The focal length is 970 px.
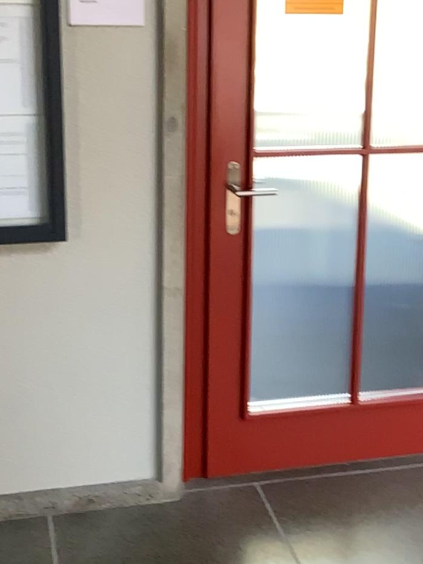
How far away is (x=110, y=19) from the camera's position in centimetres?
270

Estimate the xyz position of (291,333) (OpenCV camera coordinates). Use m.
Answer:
(0.26, 0.17, 3.19)

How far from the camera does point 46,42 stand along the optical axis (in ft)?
8.76

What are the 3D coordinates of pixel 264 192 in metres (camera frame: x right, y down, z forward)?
(0.17, -0.28, 3.02)

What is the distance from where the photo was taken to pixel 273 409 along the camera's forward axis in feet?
10.7

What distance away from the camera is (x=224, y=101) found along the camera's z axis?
2.90m

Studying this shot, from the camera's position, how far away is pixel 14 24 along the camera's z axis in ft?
8.68

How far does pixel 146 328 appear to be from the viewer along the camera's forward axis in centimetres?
301

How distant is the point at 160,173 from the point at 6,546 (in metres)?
1.17

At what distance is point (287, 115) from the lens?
9.69 feet

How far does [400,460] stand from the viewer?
3.40 m

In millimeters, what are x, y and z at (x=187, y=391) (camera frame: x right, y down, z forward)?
(-75, 346, 3109)

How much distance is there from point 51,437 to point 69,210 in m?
0.72

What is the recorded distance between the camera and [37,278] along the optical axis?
2.89m
